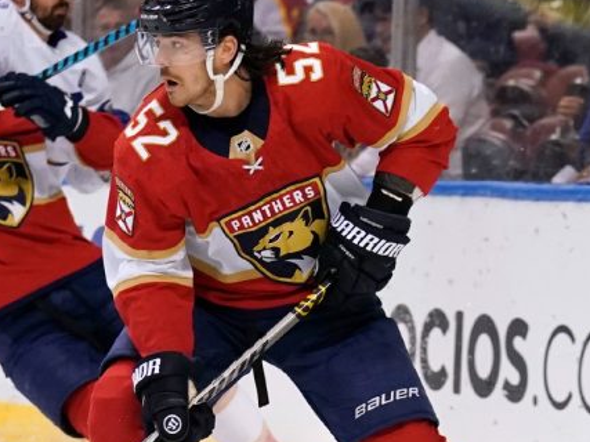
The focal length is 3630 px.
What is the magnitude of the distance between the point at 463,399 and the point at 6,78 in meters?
1.80

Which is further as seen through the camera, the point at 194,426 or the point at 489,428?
the point at 489,428

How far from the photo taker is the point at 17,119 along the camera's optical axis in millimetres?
8476

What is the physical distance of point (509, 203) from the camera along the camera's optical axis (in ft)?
30.0

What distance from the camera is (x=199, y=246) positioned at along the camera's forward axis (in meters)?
6.44

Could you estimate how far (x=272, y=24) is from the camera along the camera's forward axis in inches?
435

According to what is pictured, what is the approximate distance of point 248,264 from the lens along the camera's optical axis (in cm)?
643

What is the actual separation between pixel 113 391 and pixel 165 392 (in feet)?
1.11

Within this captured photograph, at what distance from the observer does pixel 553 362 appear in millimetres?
8713

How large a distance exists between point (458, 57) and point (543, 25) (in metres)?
0.53

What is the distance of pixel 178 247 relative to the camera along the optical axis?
621 cm

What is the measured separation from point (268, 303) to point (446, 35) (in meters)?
3.76

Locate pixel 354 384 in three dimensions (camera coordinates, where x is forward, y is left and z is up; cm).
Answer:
(625, -10, -28)

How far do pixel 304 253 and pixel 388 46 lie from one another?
4.05 m

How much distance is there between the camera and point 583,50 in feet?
30.7

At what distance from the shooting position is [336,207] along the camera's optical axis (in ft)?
21.2

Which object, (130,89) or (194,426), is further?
(130,89)

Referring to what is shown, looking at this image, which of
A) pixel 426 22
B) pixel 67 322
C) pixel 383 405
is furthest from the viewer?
pixel 426 22

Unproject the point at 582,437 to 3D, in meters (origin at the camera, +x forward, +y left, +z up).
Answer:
(8.56, -0.68, -0.51)

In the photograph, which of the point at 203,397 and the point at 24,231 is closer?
the point at 203,397

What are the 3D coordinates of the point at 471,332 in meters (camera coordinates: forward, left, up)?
(9.20, -0.45, -0.28)

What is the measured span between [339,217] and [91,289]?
2.17 m

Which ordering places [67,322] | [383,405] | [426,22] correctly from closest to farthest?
1. [383,405]
2. [67,322]
3. [426,22]
